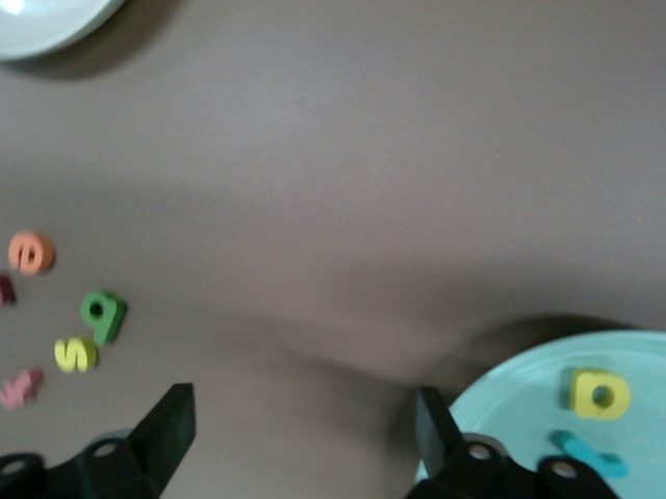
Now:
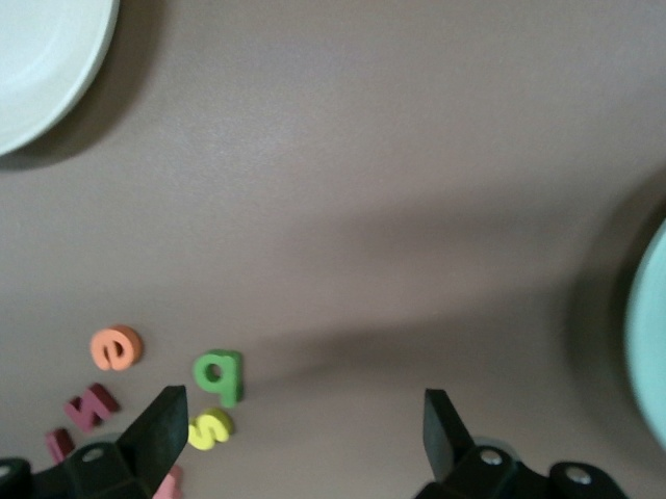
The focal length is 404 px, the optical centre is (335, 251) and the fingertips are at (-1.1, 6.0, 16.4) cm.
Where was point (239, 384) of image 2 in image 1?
[115, 329]
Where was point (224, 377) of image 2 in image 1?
[103, 318]
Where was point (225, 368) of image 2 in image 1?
[107, 311]
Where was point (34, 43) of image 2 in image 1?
out of view
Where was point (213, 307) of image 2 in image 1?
[120, 256]
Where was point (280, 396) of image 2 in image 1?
[143, 354]
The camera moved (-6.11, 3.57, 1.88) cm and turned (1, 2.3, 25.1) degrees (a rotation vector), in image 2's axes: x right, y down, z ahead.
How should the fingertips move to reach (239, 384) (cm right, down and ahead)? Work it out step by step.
Match in image 1: (115, 329)
Lens distortion: small
With the camera's turn undone = (115, 329) rotated by (-1, -2.3, -25.1) degrees = (150, 430)
Shift in x = 150 − 239 = -89 px
Pixels from centre = 150 − 335 = -185 px
Depth = (focal length × move right − pixels from centre × move ahead) ÷ shift = (404 × (-6.11) − (-185) × 1.88) ÷ (-89) = (-2468.44 − (-347.8)) ÷ (-89) = -2120.64 ÷ (-89) = 23.8 cm
Right of the camera = (x − centre x) × depth ÷ focal length = (239 − 335) × 23.8 ÷ 404 = -5.7 cm
Down from the camera = (y − centre y) × depth ÷ focal length = (384 − 251) × 23.8 ÷ 404 = 7.8 cm
Offset = (right, down, depth) − fingertips = (-5.7, 7.8, 23.8) − (-1.1, 6.0, 16.4) = (-4.6, 1.8, 7.4) cm
Between the fingers? no
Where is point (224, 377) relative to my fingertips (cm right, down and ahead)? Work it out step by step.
Match in image 1: (103, 318)
Lens distortion: small
With the camera's turn undone = (103, 318) rotated by (-1, -2.3, -25.1) degrees = (134, 425)
Shift in x = 134 − 224 = -90 px
Pixels from centre = 134 − 335 = -201 px
Depth = (focal length × move right − pixels from centre × move ahead) ÷ shift = (404 × (-6.11) − (-201) × 1.88) ÷ (-90) = (-2468.44 − (-377.88)) ÷ (-90) = -2090.56 ÷ (-90) = 23.2 cm
Right of the camera = (x − centre x) × depth ÷ focal length = (224 − 335) × 23.2 ÷ 404 = -6.4 cm
Down from the camera = (y − centre y) × depth ÷ focal length = (377 − 251) × 23.2 ÷ 404 = 7.2 cm
Offset = (right, down, depth) − fingertips = (-6.4, 7.2, 23.2) − (-1.1, 6.0, 16.4) = (-5.3, 1.2, 6.8) cm
Between the fingers? no
